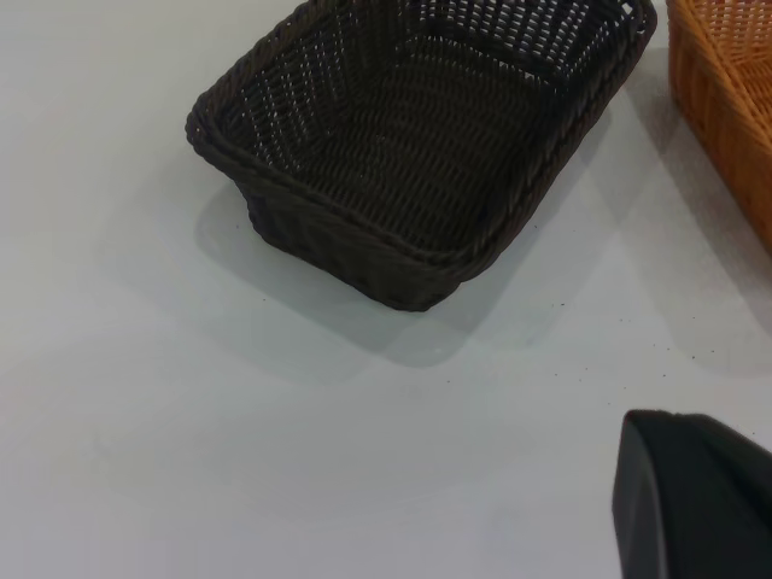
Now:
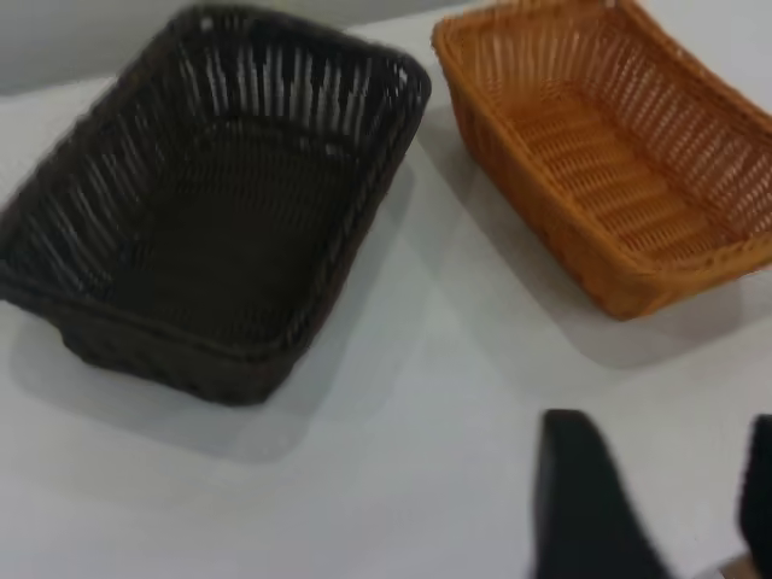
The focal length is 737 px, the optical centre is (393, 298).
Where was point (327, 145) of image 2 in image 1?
[526, 70]
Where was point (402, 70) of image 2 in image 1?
[626, 2]
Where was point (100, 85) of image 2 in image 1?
out of view
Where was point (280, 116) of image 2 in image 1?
[485, 34]
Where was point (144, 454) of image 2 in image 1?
[307, 337]
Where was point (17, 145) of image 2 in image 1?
[229, 29]
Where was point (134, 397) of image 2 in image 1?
[305, 284]
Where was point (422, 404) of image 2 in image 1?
[583, 348]
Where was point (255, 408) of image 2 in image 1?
[415, 315]
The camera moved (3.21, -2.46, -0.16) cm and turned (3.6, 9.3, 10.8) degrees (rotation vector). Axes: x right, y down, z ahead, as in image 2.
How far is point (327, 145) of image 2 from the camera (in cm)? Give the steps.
In image 1: (526, 70)
Lens distortion: small
With the camera's turn undone = (526, 70) rotated by (-3.6, -9.3, -10.8) degrees = (365, 113)
Shift in x = 365 - 327 = 38 px
Pixels from centre = 365 - 393 = -28 px
Depth = (focal length * move right - pixels from centre * move ahead) / shift = (737 * 3.21 - (-28) * (-0.16)) / 38 = (2365.77 - 4.48) / 38 = 2361.29 / 38 = 62.1 cm
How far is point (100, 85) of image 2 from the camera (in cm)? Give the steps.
In image 1: out of view, so can't triangulate
Estimated depth ~ 69.5 cm
